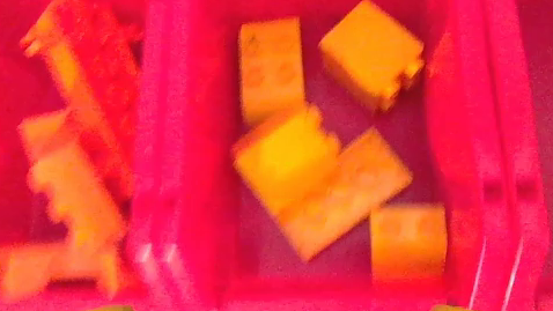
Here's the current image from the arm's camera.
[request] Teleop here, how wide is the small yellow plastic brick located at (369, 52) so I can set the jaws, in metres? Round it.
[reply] 0.05
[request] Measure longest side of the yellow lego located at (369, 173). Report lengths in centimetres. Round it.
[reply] 7
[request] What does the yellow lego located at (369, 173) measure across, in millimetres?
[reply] 26
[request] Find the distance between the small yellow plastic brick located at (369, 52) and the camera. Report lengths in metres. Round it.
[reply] 0.21
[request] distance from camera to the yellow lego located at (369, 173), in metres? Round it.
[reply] 0.22
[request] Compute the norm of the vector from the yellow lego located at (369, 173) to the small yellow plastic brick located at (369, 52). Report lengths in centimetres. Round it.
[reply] 6
